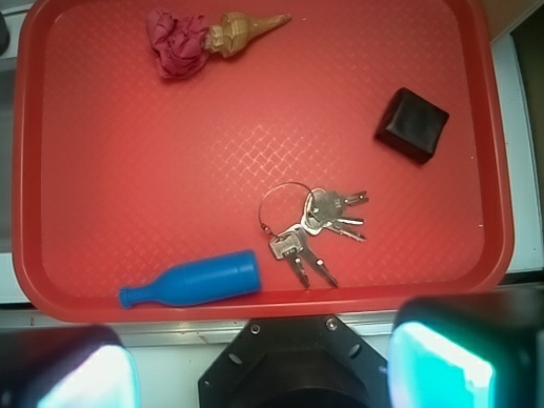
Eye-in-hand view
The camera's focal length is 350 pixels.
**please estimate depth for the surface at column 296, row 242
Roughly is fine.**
28cm

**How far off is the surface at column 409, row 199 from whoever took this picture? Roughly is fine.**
29cm

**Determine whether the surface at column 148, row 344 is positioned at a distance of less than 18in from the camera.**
yes

